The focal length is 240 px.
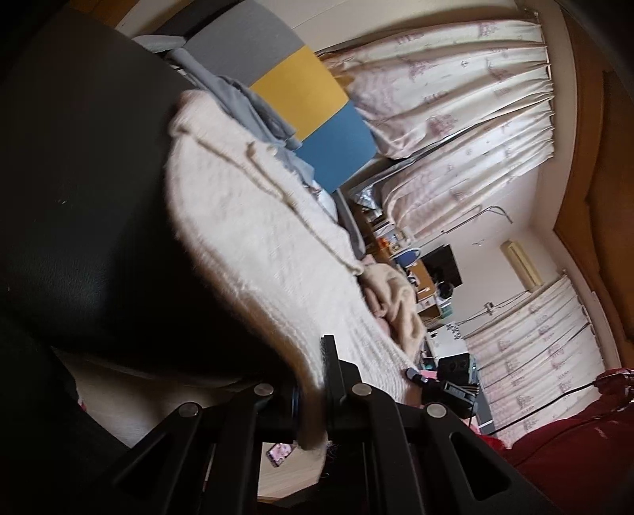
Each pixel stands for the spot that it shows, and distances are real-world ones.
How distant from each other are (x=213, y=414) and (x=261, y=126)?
3.261 ft

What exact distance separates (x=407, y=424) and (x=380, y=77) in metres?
1.45

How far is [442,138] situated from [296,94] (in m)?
1.03

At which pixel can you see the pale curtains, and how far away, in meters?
(456, 99), 0.999 meters

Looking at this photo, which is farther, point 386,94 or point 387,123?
point 387,123

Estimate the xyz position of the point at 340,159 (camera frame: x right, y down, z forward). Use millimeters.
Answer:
(156, -630, 1209)

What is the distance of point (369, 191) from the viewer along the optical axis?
5.325ft

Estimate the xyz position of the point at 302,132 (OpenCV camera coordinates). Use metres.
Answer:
(-0.042, -0.680, 1.015)

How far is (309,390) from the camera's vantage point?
88 mm

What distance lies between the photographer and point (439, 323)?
308.5 cm

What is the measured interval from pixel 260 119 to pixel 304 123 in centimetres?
26.7

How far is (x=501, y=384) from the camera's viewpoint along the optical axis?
7.588ft

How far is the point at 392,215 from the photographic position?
73.98 inches

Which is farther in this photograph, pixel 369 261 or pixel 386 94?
pixel 386 94

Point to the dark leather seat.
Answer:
(79, 198)

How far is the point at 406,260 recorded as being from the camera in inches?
92.88

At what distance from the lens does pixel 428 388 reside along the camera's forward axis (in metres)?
0.34

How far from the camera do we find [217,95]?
0.62 metres
